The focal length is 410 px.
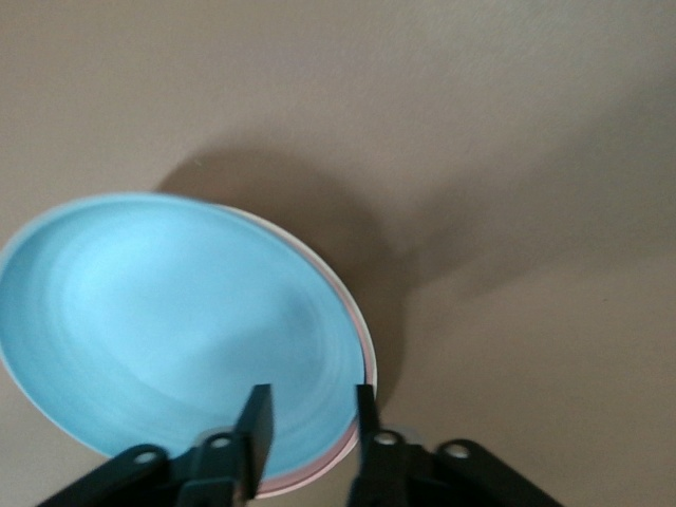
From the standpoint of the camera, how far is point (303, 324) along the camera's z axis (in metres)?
0.221

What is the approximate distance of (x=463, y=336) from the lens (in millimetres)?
238

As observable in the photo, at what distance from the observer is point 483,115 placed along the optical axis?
0.651ft

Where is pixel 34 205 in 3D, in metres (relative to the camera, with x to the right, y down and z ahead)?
(-0.199, -0.032, 0.262)

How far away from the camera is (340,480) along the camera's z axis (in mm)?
268

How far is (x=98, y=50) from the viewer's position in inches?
8.77

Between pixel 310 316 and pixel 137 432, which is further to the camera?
pixel 137 432

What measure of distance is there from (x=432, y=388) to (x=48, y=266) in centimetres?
22.5

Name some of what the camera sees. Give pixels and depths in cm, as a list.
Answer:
- blue plate (169, 329): 23.6 cm

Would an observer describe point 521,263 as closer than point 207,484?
No

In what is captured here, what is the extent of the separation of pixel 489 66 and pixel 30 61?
0.252m

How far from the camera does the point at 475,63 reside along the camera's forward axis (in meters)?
0.192

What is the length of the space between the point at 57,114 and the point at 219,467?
0.235 meters

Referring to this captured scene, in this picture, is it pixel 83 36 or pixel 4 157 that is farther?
pixel 4 157

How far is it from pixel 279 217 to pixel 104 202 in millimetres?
88

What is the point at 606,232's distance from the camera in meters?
0.205

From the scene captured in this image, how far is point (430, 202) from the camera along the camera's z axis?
21.6 centimetres

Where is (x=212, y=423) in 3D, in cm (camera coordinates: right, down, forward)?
(-7.9, 10.3, 25.0)
